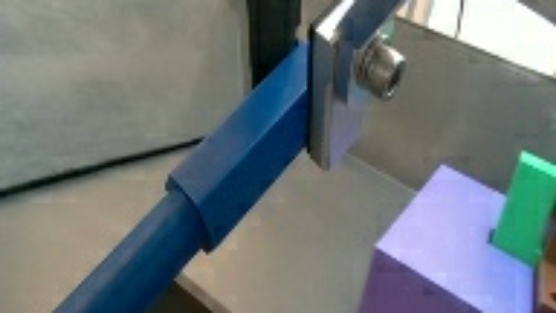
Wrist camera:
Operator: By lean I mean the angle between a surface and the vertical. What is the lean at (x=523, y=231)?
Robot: 1 degree
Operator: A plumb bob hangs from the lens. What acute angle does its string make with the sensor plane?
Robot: 17 degrees
